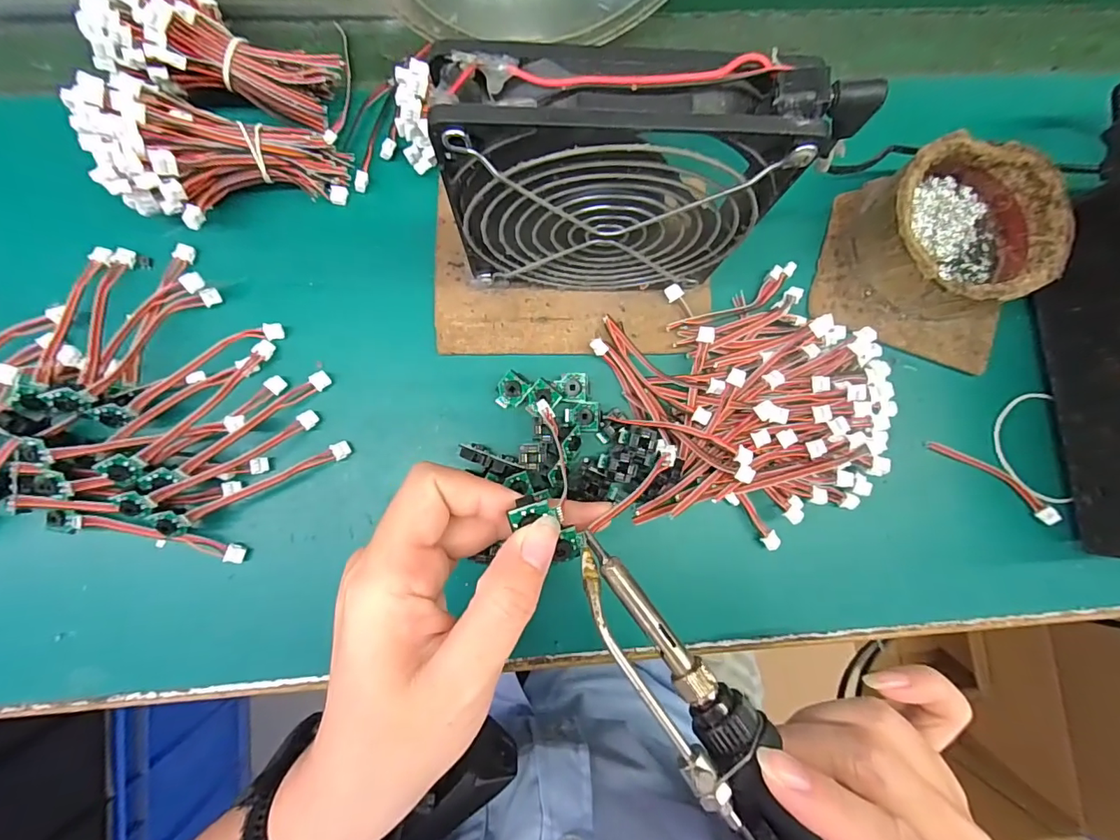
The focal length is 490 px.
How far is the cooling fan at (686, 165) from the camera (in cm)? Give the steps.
Opposite edges: (431, 82), (886, 99)
True span ≈ 18.3 cm
Span in pixels = √((886 − 431)² + (99 − 82)²) = 455 px
Distance = focal length × true span / span in pixels = 490 × 18.3 / 455 = 19.7 cm
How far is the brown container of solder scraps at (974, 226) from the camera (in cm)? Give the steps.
Opposite edges: (894, 213), (1074, 213)
True span ≈ 9.2 cm
Span in pixels = 1074 − 894 = 180 px
Distance = focal length × true span / span in pixels = 490 × 9.2 / 180 = 25.0 cm
